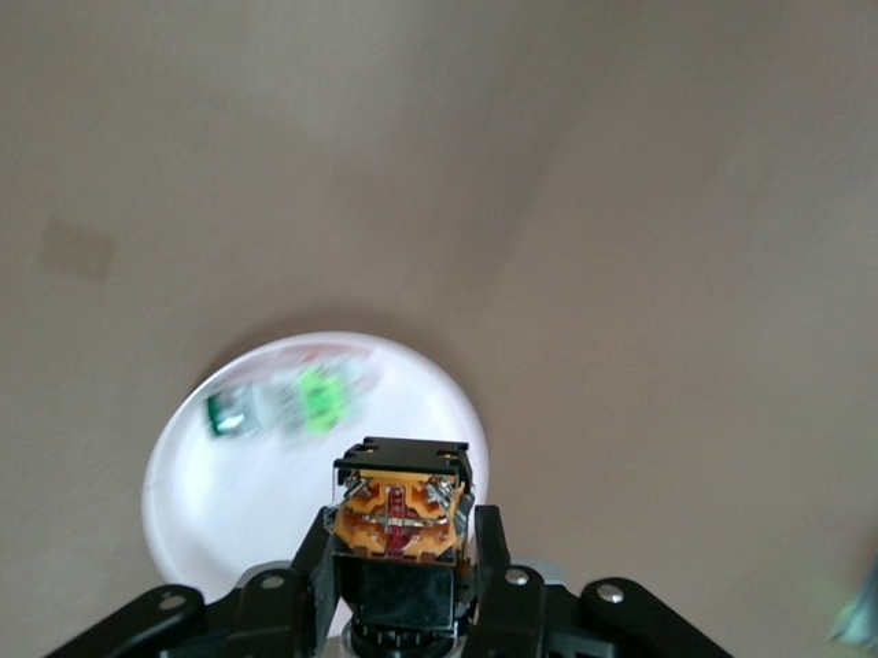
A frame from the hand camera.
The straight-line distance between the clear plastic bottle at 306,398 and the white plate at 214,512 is 96 mm.
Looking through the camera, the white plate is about 300 mm away.
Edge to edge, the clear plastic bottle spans 34 mm.
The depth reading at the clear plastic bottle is 270 mm.
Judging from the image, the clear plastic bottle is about 84 mm long.
